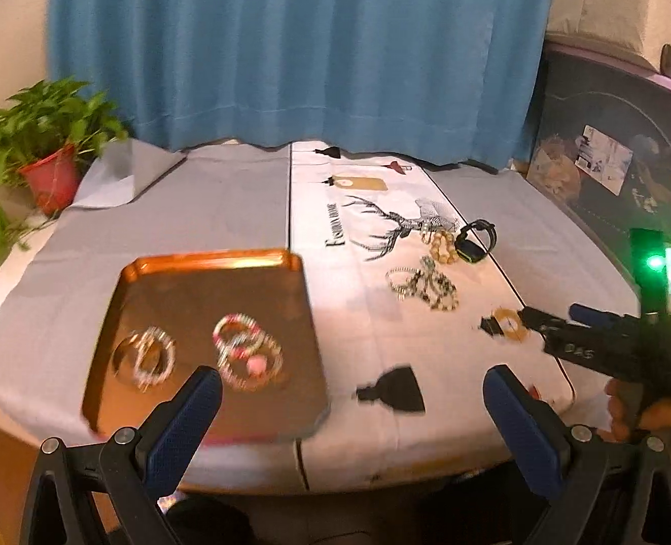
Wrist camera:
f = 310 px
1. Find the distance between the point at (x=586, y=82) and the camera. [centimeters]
44.5
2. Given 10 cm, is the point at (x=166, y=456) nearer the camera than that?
Yes.
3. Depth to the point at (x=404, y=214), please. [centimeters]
54.1
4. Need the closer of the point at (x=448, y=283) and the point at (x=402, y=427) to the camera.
point at (x=402, y=427)
